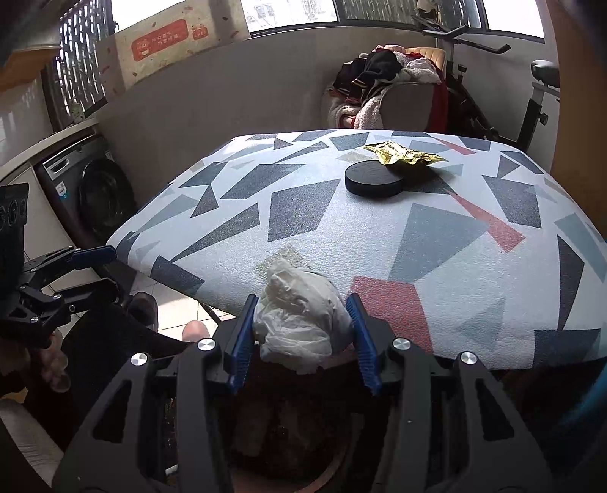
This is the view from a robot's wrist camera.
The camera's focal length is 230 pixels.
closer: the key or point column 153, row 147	not in frame
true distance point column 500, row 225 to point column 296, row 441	0.496 meters
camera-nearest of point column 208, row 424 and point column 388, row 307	point column 208, row 424
